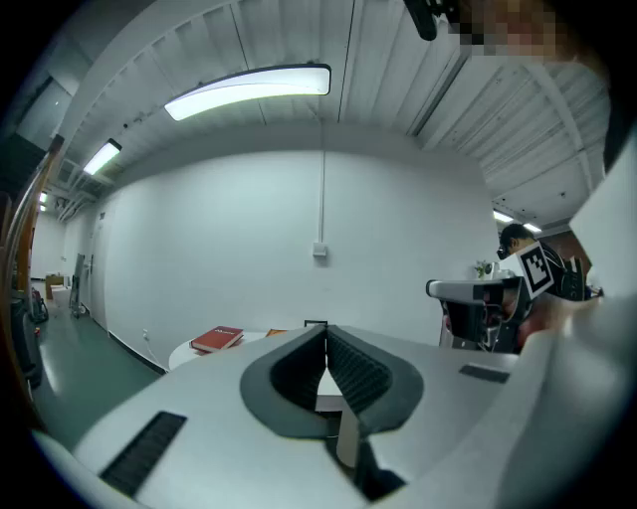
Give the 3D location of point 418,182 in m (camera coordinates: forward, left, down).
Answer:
(1.081, -0.847, -0.614)

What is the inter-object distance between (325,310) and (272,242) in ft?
1.940

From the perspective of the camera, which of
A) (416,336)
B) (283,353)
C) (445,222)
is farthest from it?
(445,222)

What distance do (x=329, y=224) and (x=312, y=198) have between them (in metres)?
0.235

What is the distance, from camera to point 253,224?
1024mm

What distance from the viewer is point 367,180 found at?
1.071 metres

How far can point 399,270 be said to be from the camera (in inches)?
39.09

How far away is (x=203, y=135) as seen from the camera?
1127mm

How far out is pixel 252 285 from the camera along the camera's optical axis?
97.4 centimetres

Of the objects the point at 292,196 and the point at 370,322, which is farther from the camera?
the point at 292,196

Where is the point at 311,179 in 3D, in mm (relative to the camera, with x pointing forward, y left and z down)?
(1066, 64, -564)

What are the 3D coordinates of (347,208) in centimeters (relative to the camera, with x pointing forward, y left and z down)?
(104.2, -20.3, -32.8)

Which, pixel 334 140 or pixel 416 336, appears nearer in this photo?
pixel 416 336

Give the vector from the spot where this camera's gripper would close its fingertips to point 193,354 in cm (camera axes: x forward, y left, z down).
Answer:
(41.1, 62.2, 43.9)

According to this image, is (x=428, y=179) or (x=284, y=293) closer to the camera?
(x=284, y=293)

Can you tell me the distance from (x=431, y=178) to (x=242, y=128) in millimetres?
1856

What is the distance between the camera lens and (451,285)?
14.9 cm

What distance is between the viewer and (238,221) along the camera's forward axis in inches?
40.37

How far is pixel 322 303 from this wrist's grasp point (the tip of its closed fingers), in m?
0.897

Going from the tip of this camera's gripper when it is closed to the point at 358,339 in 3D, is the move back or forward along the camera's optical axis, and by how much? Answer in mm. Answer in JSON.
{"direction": "back", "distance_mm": 22}

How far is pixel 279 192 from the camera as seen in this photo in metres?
1.052

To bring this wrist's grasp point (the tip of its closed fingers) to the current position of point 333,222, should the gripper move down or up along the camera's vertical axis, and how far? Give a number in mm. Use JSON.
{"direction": "up", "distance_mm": 275}

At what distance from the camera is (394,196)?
3.478 ft

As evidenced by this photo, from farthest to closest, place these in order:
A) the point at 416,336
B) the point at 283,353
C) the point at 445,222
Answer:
1. the point at 445,222
2. the point at 416,336
3. the point at 283,353

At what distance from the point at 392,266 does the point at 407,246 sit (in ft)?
0.663

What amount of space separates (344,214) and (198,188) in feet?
4.214

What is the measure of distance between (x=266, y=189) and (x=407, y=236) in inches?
44.07
